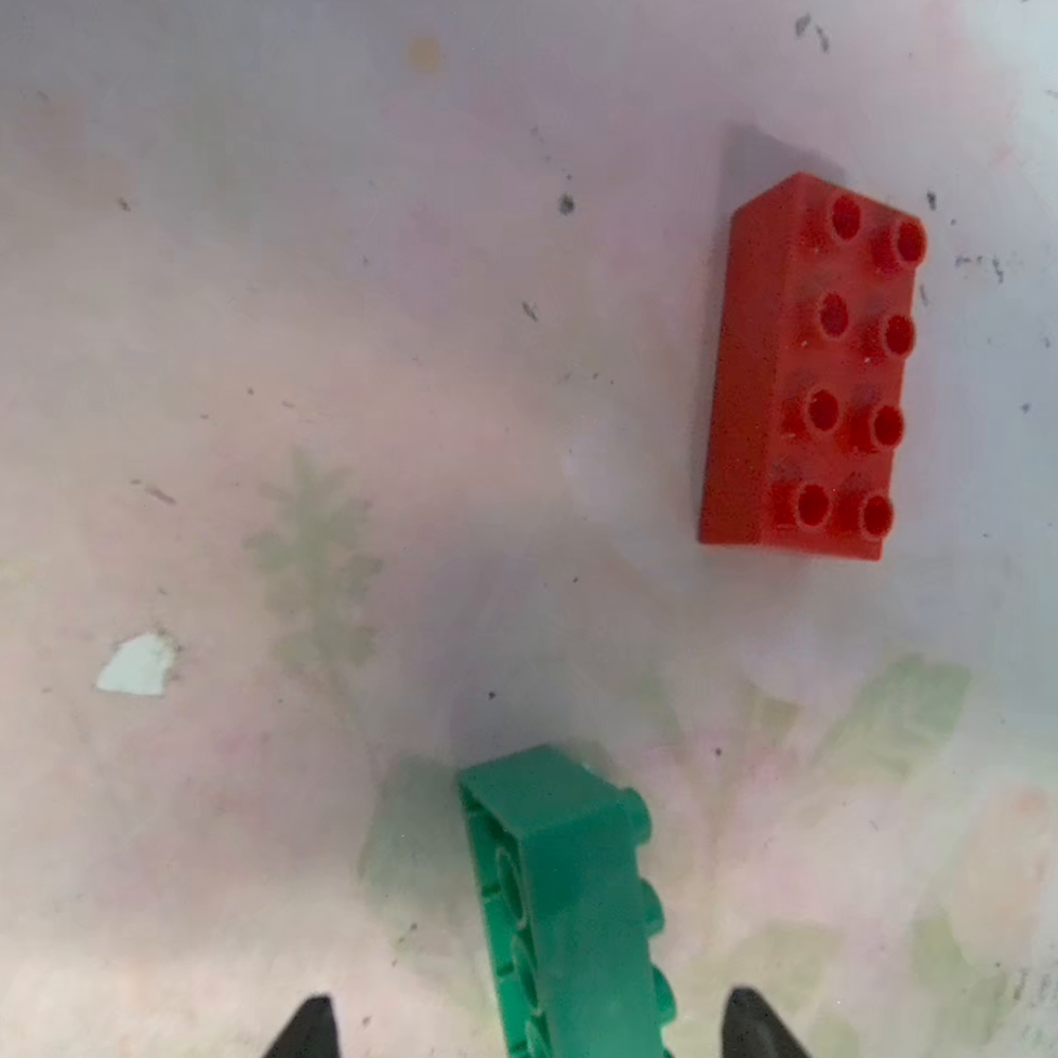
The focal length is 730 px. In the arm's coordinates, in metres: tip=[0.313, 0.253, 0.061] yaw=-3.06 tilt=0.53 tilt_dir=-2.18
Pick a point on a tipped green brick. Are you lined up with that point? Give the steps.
Tipped green brick: at (570, 979)
Where the gripper would land: (432, 879)
Offset right in the image ≈ 0.015 m
Offset up in the image ≈ -0.005 m
Image right, in the arm's axes = (cos(yaw), sin(yaw)) = (cos(-3.06), sin(-3.06)) = (-0.997, -0.082)
Image up, in the arm's axes = (-sin(yaw), cos(yaw)) = (0.082, -0.997)
Move = offset right * image right + offset up * image up = 0.015 * (-0.997, -0.082) + (-0.005) * (0.082, -0.997) = (-0.015, 0.004) m
Goal = tip + move = (0.313, 0.253) + (-0.015, 0.004) = (0.298, 0.257) m
Length of the move = sqrt((-0.015)^2 + 0.004^2) = 0.016 m
Lined up (within 0.02 m)? 0.016 < 0.02, so yes
